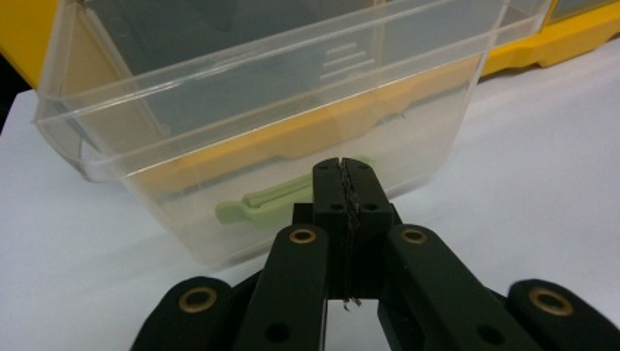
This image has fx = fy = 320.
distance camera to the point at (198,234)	12.5 cm
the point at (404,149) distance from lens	14.3 cm
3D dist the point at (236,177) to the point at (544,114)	18.8 cm
